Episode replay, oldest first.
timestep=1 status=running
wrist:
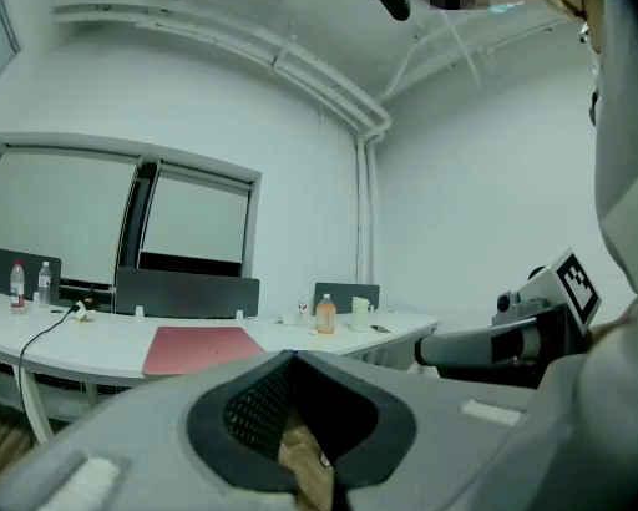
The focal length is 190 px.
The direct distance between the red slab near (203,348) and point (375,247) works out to 1.73 meters.
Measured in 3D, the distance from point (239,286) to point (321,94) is 1.94 meters.
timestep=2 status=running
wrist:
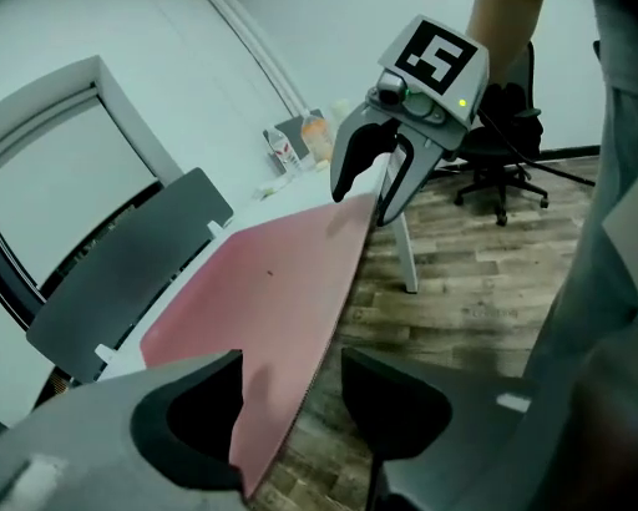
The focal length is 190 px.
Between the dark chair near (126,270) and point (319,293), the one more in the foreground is point (319,293).
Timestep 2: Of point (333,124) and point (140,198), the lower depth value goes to point (140,198).
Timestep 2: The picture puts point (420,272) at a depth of 1.03 meters.
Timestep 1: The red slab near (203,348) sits 0.53 meters from the camera.
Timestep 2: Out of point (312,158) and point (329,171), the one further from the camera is point (312,158).
